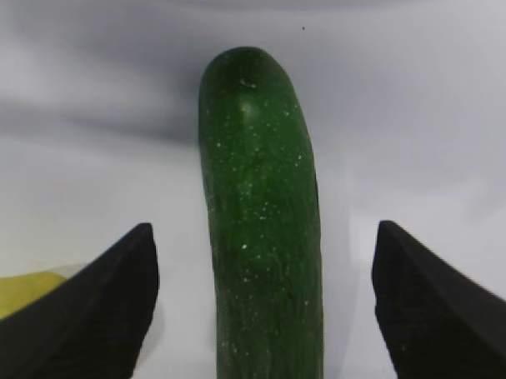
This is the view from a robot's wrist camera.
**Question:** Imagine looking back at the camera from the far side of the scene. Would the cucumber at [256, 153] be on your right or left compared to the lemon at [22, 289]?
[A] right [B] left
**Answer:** B

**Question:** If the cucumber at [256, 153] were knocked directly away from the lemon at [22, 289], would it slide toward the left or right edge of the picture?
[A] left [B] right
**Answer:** B

